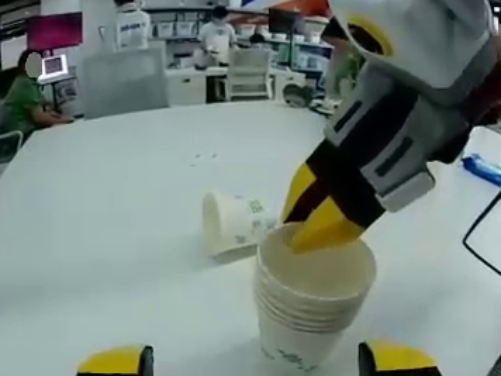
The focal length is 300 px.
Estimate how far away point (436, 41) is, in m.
0.09
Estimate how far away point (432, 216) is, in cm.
45.3
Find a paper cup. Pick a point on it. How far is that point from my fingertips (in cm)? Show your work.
Where the fingertips would meet: at (248, 326), depth ~ 12.4 cm
Paper cup: at (235, 220), depth ~ 31.5 cm
Ahead = object depth - fingertip depth = 31.5 - 12.4 = 19.1 cm
Right of the fingertips ~ -1.7 cm
Down from the fingertips ~ -4.1 cm
Distance = sqrt(ahead**2 + right**2 + down**2) = sqrt(19.1**2 + (-1.7)**2 + (-4.1)**2) = 19.6 cm
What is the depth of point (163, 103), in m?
1.51
